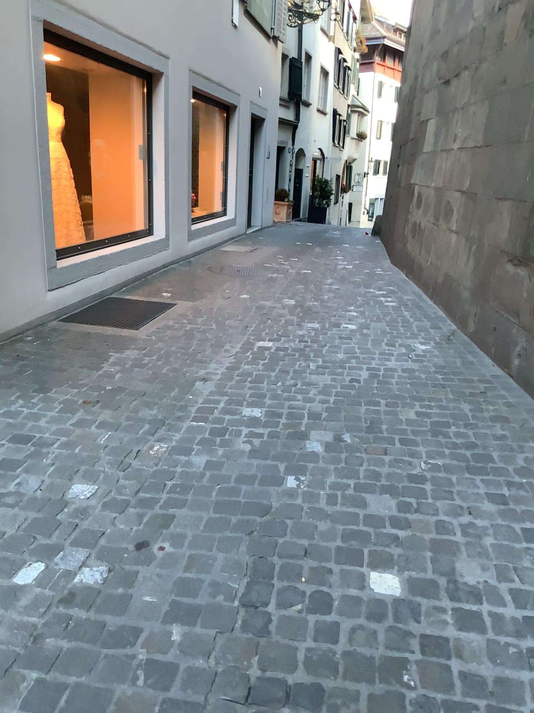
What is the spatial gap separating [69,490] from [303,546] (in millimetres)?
937

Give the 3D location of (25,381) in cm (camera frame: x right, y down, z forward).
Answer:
(-133, 18, 327)

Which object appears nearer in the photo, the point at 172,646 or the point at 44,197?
the point at 172,646

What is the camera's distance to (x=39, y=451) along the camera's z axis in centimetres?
254

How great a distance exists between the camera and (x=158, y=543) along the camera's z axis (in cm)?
200

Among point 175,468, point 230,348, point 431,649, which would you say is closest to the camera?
point 431,649

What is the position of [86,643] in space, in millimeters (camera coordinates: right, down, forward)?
(-482, 790, 1587)

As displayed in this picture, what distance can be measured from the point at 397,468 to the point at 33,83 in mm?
3307

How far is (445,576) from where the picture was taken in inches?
72.0

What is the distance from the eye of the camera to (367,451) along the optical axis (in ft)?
8.63

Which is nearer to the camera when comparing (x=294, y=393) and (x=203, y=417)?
(x=203, y=417)

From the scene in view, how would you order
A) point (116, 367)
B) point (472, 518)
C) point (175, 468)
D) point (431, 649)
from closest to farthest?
point (431, 649), point (472, 518), point (175, 468), point (116, 367)

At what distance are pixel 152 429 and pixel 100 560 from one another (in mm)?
975

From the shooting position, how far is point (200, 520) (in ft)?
6.98

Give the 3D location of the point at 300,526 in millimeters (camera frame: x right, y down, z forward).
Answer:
(122, 627, 2088)

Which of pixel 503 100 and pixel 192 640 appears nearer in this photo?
pixel 192 640

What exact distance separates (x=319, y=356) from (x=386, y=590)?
7.32 feet

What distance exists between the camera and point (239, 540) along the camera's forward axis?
2.01 metres

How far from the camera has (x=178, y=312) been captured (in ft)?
16.2

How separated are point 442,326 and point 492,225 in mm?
914

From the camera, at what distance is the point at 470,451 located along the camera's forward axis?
2623 mm

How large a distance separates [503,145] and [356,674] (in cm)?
368

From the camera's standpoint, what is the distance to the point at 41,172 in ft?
13.1
